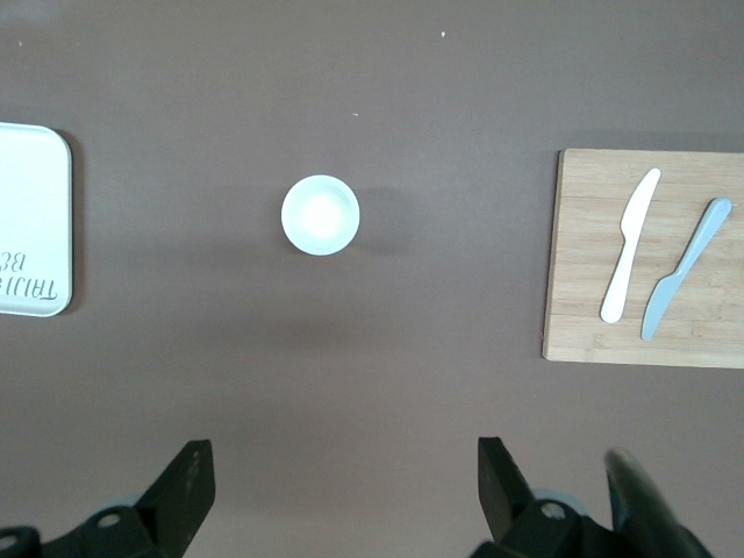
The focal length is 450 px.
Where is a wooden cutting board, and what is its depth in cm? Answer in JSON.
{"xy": [701, 328], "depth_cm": 50.7}
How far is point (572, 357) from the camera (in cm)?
51.6
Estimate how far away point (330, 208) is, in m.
0.453
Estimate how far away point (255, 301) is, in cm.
53.2
